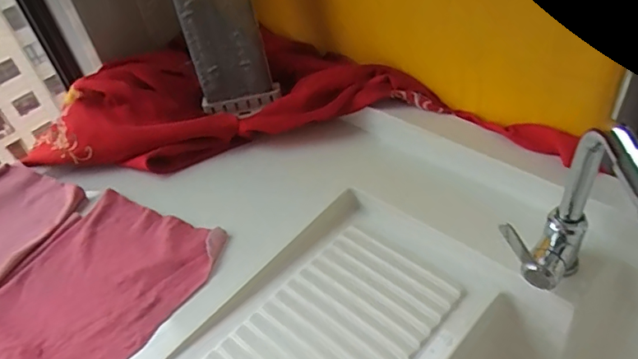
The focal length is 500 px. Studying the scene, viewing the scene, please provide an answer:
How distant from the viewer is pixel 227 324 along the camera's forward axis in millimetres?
602

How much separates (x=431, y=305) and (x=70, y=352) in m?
0.426

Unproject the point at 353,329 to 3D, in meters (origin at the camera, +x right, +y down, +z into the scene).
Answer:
(0.040, 0.174, 0.579)

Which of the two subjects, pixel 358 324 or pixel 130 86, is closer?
pixel 358 324

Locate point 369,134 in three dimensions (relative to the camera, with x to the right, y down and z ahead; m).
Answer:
(0.078, -0.069, 0.770)

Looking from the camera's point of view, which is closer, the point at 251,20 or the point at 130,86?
the point at 251,20

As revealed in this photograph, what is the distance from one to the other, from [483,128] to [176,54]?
52.1cm

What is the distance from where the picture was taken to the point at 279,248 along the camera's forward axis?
66.5 cm

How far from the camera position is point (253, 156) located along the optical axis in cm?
78.3

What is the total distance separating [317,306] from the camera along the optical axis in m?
0.606

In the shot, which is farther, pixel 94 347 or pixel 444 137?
pixel 444 137

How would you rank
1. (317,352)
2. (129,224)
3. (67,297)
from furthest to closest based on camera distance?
(129,224) → (67,297) → (317,352)

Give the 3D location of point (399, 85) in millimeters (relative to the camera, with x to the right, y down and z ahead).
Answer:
(121, -141, 745)

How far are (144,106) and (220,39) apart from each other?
7.23 inches

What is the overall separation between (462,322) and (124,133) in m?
0.588

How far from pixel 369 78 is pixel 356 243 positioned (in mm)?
252

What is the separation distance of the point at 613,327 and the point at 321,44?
2.004 feet

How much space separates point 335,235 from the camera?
690mm

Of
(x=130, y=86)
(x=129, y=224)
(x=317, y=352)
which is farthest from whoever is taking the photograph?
(x=130, y=86)

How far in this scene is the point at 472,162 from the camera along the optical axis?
788 mm

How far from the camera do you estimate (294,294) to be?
619 mm

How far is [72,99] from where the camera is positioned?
0.884 meters

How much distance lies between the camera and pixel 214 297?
0.619 meters
